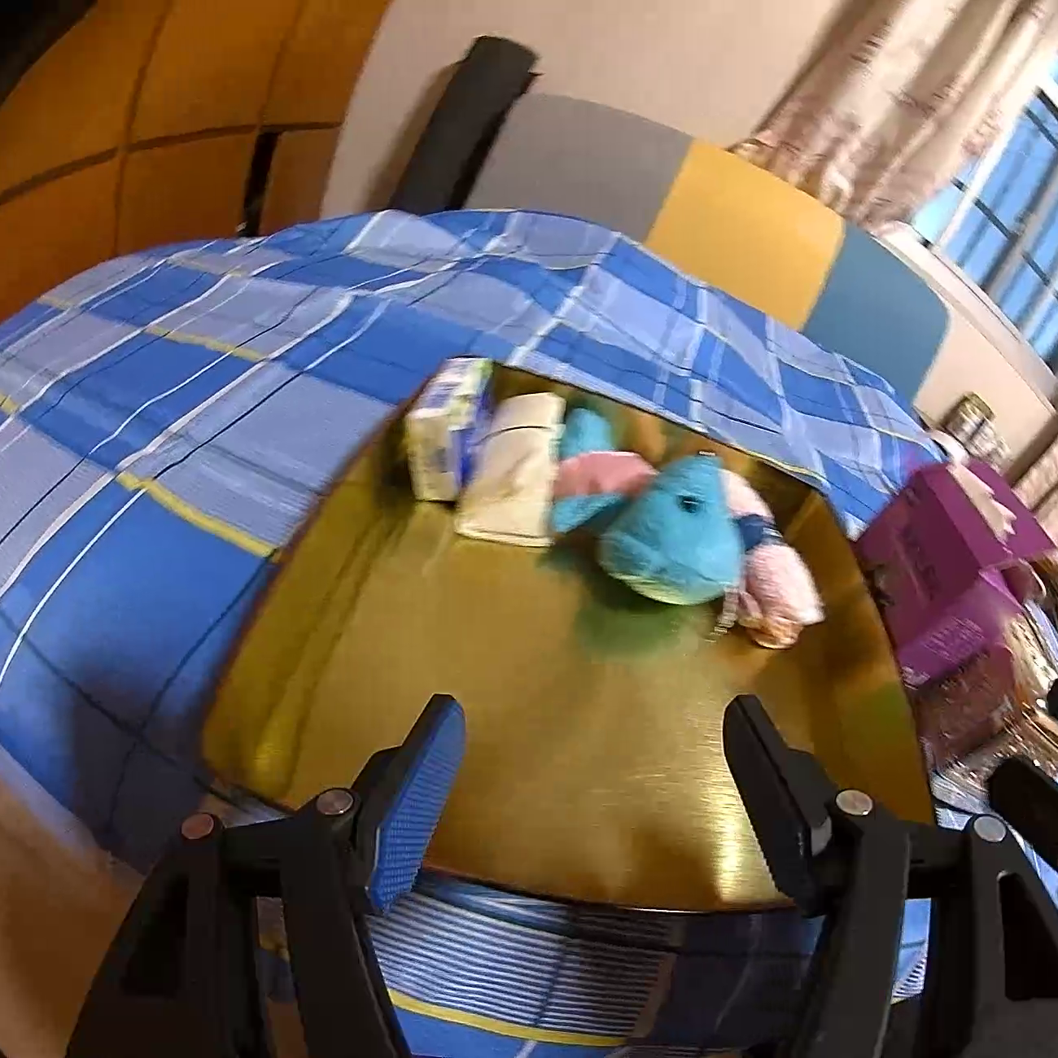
Prompt: Measured side to side, is the folded cream cloth located at [517, 473] larger than 10 centimeters? Yes or no?
Response: No

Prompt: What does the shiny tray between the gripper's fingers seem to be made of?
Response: metal

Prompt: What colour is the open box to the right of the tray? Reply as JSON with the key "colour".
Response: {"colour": "purple"}

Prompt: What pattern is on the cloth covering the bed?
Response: plaid checks

